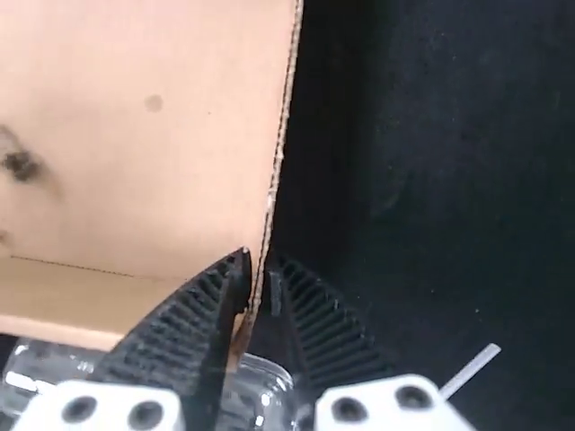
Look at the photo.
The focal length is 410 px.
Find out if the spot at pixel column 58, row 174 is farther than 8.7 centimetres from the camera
yes
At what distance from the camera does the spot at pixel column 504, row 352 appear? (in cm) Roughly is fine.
15 centimetres
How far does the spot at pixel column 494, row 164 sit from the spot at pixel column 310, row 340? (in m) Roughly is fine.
0.10 metres
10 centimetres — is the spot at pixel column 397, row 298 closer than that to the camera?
no
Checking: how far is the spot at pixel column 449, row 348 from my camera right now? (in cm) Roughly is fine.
16 centimetres
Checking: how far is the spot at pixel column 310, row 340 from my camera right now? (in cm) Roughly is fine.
10 centimetres
